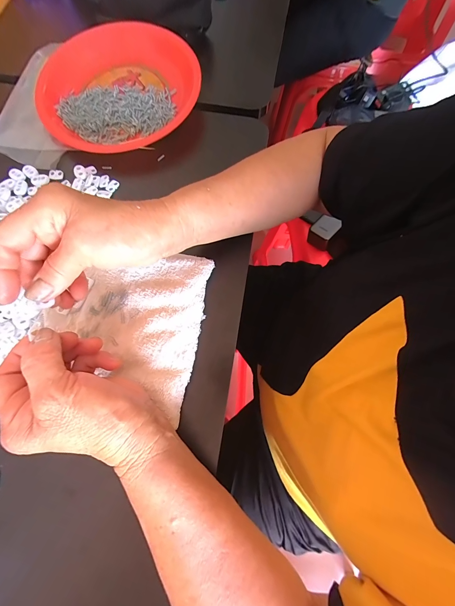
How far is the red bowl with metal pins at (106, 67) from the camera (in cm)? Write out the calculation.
Edges: (34, 89), (201, 89)
Actual span ≈ 22.9 cm
Span in the image = 201 - 34 = 167 px
Focal length ≈ 270 px
Distance = focal length × actual span / span in the image = 270 × 22.9 / 167 = 37.0 cm
